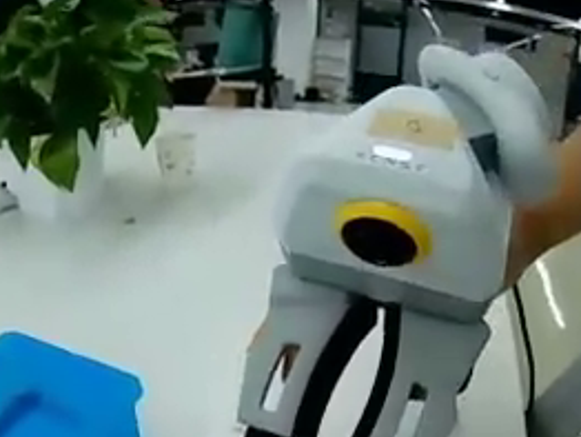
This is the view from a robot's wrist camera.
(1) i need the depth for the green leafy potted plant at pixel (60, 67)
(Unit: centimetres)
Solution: The depth is 48.9 centimeters.
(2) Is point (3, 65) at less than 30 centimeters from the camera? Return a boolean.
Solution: False
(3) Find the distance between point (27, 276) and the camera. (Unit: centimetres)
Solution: Around 45.9 centimeters.
